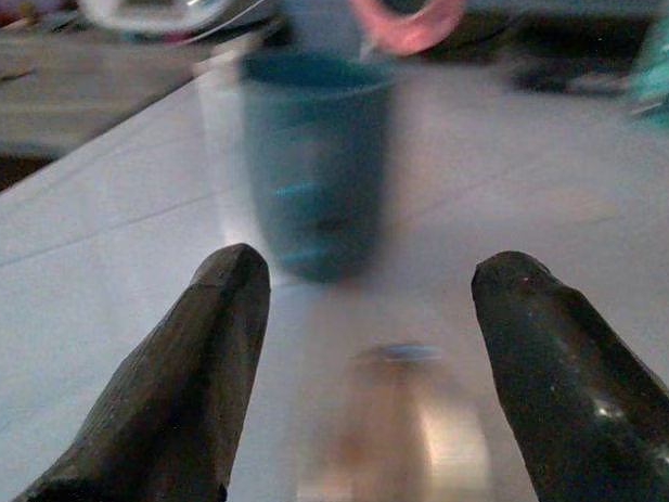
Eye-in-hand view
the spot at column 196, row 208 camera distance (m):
0.25
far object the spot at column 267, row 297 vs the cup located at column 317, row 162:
cup located at column 317, row 162
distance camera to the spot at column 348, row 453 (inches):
5
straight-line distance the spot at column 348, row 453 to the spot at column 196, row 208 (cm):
17
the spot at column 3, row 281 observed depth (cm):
20
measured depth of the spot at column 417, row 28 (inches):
20
